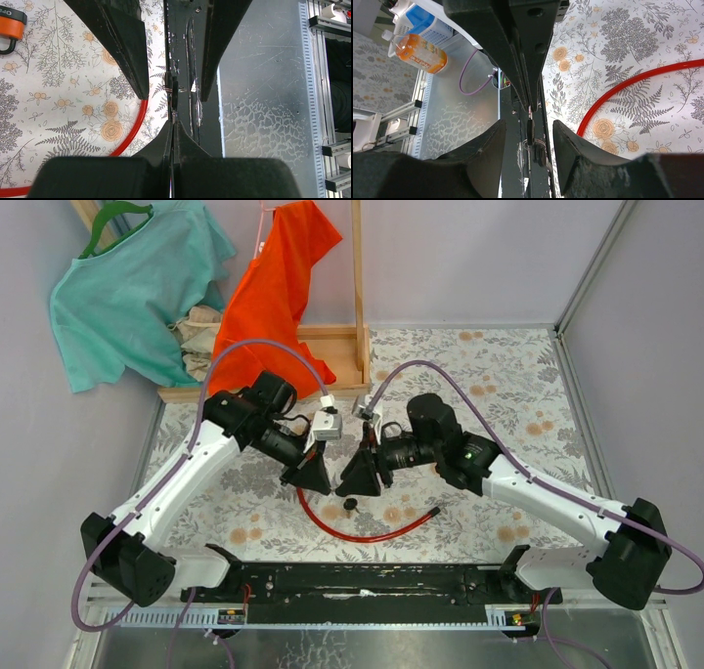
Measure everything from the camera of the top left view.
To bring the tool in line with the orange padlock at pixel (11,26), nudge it left.
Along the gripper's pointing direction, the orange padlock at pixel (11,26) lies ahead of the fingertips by 7.2 in.
